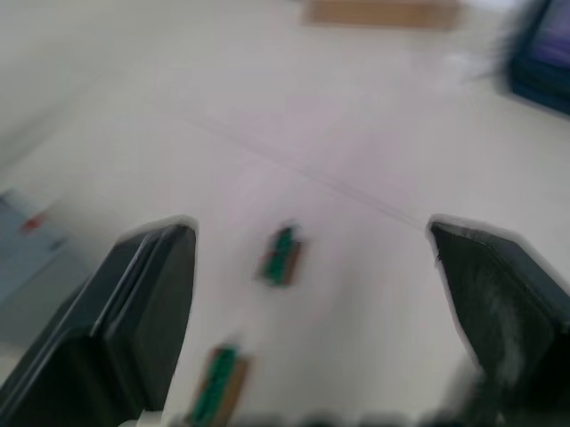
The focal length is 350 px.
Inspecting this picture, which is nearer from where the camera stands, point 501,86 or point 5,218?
point 5,218

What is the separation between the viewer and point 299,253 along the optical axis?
0.271m

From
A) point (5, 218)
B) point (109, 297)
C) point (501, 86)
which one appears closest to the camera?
point (109, 297)

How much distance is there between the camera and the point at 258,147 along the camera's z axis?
13.49 inches

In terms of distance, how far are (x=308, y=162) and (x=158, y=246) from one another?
0.881 ft

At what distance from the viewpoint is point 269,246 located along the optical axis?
10.91 inches

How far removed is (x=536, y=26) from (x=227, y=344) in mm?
431

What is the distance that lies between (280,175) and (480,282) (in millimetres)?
255

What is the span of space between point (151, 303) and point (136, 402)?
1.8 cm

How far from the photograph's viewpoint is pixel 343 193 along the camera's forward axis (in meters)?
0.307

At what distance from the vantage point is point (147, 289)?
6.2 cm

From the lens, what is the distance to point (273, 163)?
12.99 inches

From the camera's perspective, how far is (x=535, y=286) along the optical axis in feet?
0.200

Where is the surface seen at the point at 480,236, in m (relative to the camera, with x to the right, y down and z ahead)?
(0.044, 0.006, 0.077)

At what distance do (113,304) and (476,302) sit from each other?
74 mm

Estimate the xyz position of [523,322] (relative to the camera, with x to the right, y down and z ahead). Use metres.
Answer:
(0.043, 0.020, 0.061)

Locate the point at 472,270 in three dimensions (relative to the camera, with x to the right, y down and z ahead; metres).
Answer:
(0.042, 0.014, 0.078)

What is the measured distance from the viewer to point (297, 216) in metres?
0.294

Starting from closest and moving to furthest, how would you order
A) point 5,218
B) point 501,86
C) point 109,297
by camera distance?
point 109,297 < point 5,218 < point 501,86

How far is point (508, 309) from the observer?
2.56 inches

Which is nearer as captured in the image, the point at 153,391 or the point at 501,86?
the point at 153,391
